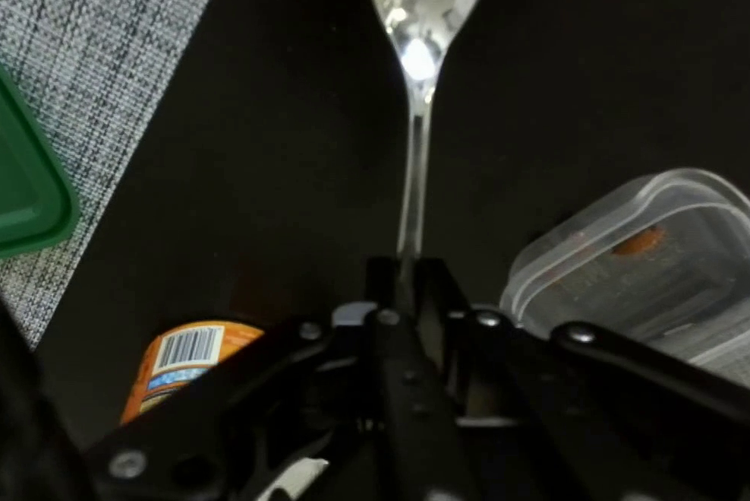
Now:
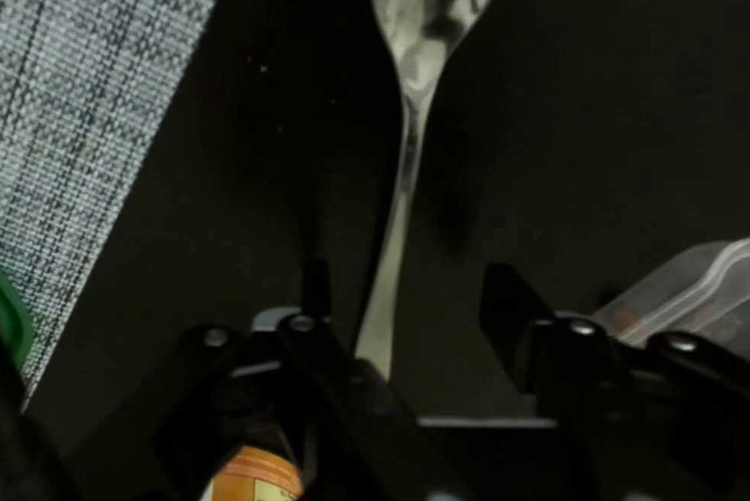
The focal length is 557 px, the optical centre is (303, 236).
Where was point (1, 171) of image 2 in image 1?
[59, 71]
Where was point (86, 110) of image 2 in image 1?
[130, 23]
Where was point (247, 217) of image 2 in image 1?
[259, 125]
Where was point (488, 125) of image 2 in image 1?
[466, 57]
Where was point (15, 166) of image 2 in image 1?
[71, 67]
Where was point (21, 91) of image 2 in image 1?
[79, 4]
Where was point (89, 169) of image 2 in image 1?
[131, 74]
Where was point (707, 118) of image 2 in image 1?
[660, 62]
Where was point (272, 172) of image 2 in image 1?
[281, 86]
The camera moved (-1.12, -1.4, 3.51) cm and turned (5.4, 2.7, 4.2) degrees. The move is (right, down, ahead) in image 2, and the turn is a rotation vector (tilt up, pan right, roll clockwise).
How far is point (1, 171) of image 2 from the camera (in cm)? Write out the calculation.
Same point in image 1: (59, 71)
Lens distortion: small
Without the rotation = (59, 71) rotated by (-5.4, -2.7, -4.2) degrees = (23, 143)
Shift in y = 143 - 171 = -28 px
Pixels from centre = 143 - 236 = -93 px
Depth = (focal length * move down - pixels from centre * move ahead) / shift = (557 * (-1.4) - (-93) * 3.51) / (-28) = (-779.8 - (-326.43)) / (-28) = -453.37 / (-28) = 16.2 cm
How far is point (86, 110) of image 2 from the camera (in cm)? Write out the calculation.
Same point in image 1: (130, 23)
Lens distortion: small
Without the rotation = (130, 23) rotated by (-5.4, -2.7, -4.2) degrees = (93, 92)
Shift in y = 92 - 110 = -18 px
Pixels from centre = 92 - 236 = -144 px
Depth = (focal length * move down - pixels from centre * move ahead) / shift = (557 * (-1.4) - (-144) * 3.51) / (-18) = (-779.8 - (-505.44)) / (-18) = -274.36 / (-18) = 15.2 cm
